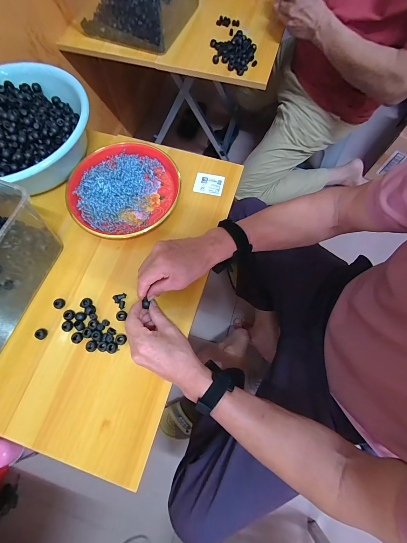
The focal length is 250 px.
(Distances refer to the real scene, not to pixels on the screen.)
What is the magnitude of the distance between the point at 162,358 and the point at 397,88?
2.243 feet

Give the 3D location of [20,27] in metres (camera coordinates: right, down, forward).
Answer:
(-0.403, -0.537, 0.547)

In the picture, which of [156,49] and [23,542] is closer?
[156,49]

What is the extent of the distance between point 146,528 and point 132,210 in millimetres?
860

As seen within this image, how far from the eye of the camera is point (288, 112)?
28.36 inches

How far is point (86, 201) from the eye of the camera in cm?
48.2

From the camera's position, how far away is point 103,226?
47.3cm

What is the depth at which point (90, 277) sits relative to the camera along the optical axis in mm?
450

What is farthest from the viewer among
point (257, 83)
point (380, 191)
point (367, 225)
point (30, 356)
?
point (257, 83)

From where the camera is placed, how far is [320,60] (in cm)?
60.5

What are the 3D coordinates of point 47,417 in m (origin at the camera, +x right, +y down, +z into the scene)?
(-0.237, 0.222, 0.377)

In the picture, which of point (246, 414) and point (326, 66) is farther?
point (326, 66)

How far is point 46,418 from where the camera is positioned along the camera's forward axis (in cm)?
37.7

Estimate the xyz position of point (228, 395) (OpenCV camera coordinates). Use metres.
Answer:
(0.034, 0.171, 0.341)

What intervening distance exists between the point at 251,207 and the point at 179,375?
510 millimetres

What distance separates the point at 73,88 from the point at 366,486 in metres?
0.763

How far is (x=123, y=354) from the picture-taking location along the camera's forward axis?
0.405 metres

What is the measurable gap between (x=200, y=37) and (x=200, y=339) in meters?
0.843

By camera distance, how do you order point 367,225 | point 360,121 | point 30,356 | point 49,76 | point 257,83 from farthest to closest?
point 360,121
point 257,83
point 49,76
point 30,356
point 367,225

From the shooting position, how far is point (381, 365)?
0.304 metres

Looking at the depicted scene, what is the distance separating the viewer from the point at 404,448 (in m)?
0.252

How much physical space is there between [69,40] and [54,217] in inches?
20.70

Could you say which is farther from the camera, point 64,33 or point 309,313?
point 64,33
